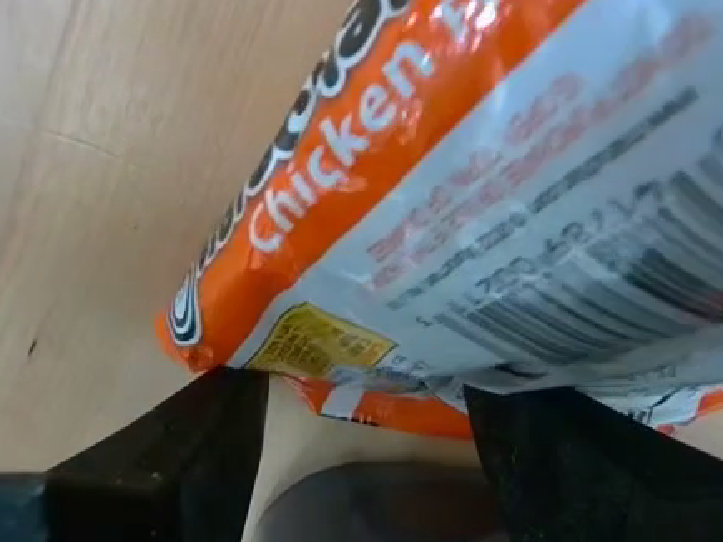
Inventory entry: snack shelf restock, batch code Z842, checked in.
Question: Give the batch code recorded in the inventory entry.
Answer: The batch code is Z842.

Question: Find the depth of pixel (378, 477). Answer in cm.
Answer: Roughly 12.1 cm.

Question: Which is at less depth: the orange chicken packet seen at (476, 182) or pixel (97, 9)?
Answer: The orange chicken packet seen at (476, 182).

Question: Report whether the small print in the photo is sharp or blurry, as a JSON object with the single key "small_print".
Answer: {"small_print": "blurry"}

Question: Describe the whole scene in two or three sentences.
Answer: A shiny orange and white packet with the word "Chicken" on it lies on a pale wooden surface. Two black gripper fingers reach in from the bottom of the view, close to the packet's lower edge. A dark rounded shape is visible between them at the bottom.

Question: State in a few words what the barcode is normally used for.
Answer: Scanning to identify a product

